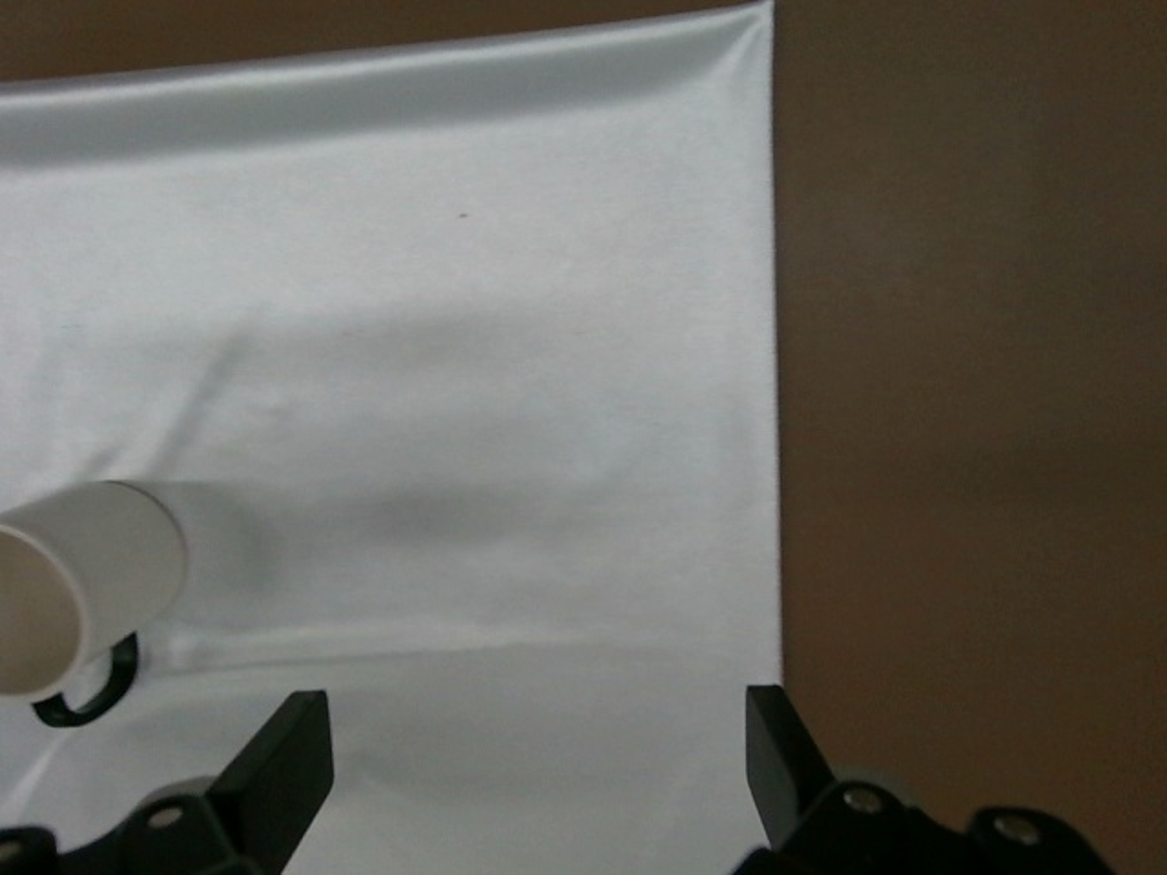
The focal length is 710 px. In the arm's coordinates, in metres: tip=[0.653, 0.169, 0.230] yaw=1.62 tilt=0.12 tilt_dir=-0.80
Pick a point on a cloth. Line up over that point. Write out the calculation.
Cloth: at (414, 318)
Going straight down, the gripper lands at: (600, 467)
Gap right in the picture ≈ -0.099 m
Gap up in the picture ≈ 0.084 m
Picture right, in the arm's axes = (cos(yaw), sin(yaw)) = (cos(1.62), sin(1.62)) = (-0.049, 0.999)
Picture up, in the arm's axes = (-sin(yaw), cos(yaw)) = (-0.999, -0.049)
Move = gap right × picture right + gap up × picture up = -0.099 × (-0.049, 0.999) + 0.084 × (-0.999, -0.049) = (-0.079, -0.103) m
New position = tip + move = (0.653, 0.169) + (-0.079, -0.103) = (0.574, 0.066) m
Length of the move = √((-0.079)² + (-0.103)²) = 0.130 m
Already lined up (within 0.02 m)? 0.130 ≥ 0.02, so no
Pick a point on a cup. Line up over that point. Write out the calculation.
Cup: at (92, 555)
Going straight down, the gripper lands at: (600, 467)
Gap right in the picture ≈ -0.246 m
Gap up in the picture ≈ -0.027 m
Picture right, in the arm's axes = (cos(yaw), sin(yaw)) = (cos(1.62), sin(1.62)) = (-0.049, 0.999)
Picture up, in the arm's axes = (-sin(yaw), cos(yaw)) = (-0.999, -0.049)
Move = gap right × picture right + gap up × picture up = -0.246 × (-0.049, 0.999) + (-0.027) × (-0.999, -0.049) = (0.039, -0.244) m
New position = tip + move = (0.653, 0.169) + (0.039, -0.244) = (0.692, -0.075) m
Length of the move = √(0.039² + (-0.244)²) = 0.247 m
Already lined up (within 0.02 m)? 0.247 ≥ 0.02, so no
